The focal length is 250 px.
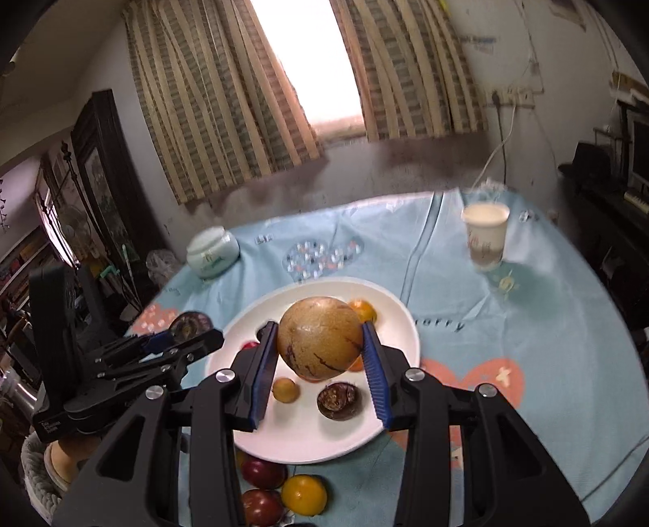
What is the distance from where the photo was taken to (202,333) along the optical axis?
0.17 metres

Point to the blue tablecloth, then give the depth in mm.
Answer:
[528,308], 224 mm

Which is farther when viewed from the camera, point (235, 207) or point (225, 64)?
point (235, 207)

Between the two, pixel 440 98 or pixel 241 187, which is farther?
pixel 241 187

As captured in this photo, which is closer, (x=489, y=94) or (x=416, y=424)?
(x=416, y=424)

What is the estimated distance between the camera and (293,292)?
0.37 meters

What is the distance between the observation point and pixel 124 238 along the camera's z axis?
1.31m

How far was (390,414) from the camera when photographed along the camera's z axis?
63 millimetres

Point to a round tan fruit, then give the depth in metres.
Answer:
[320, 339], 0.099 metres

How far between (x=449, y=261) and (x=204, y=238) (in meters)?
0.53

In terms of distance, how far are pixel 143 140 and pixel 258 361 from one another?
1672mm

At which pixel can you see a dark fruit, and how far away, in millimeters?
(338,401), 208 millimeters

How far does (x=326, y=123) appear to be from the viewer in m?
0.93

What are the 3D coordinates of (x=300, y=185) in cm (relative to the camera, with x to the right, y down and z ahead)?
(-10.8, -36.2, 111.5)

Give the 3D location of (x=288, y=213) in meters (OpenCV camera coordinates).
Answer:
(-0.179, -0.249, 1.216)

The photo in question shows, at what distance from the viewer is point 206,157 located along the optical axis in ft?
3.49

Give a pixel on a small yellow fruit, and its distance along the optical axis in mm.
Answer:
(285, 390), 235 mm

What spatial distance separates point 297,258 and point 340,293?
18.3cm

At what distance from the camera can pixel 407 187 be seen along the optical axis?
100.5 centimetres

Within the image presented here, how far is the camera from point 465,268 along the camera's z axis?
0.33 metres

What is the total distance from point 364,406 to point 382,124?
88.4 centimetres
